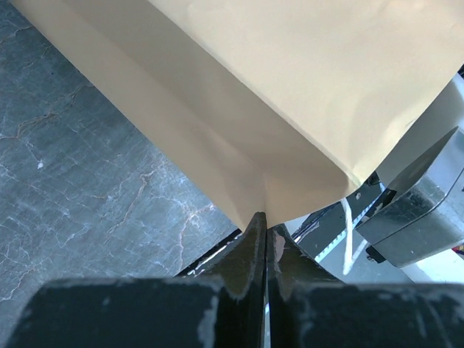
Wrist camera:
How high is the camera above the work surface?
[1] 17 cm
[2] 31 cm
2
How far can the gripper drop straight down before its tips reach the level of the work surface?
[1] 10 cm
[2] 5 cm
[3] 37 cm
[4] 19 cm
4
